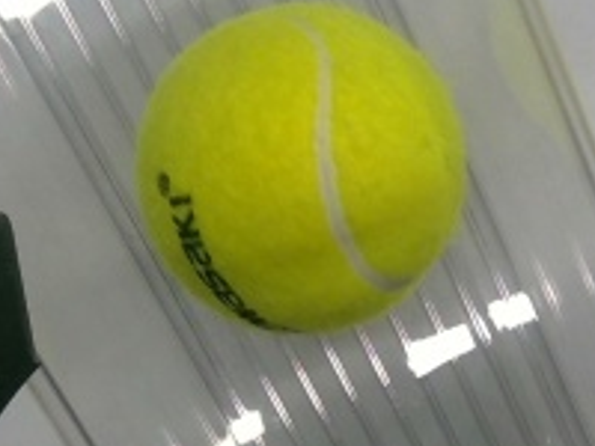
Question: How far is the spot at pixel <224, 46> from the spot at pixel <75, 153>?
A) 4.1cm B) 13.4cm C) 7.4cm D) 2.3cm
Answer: C

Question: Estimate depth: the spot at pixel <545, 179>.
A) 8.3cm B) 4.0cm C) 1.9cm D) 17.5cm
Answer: D

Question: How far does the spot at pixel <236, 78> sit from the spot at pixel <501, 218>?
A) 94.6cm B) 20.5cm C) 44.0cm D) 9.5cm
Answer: D

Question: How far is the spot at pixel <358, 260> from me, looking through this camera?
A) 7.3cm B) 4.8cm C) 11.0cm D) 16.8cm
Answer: C

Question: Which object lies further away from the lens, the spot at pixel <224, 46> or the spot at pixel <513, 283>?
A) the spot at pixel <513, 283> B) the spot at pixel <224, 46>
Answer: A

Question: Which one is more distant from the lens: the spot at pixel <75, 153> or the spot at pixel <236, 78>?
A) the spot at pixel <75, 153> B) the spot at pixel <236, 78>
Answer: A

